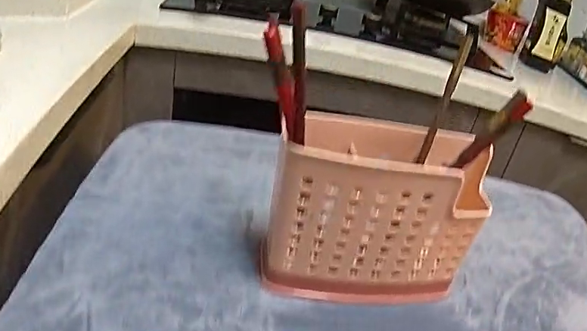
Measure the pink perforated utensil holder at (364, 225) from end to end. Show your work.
Physical span ≈ 15.9 cm
Edge pixels: (366, 302), (391, 123)
Apparent span = √((391 - 366)² + (302 - 123)²) = 181 px
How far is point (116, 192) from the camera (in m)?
0.483
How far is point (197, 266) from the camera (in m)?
0.416
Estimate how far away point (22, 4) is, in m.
0.702
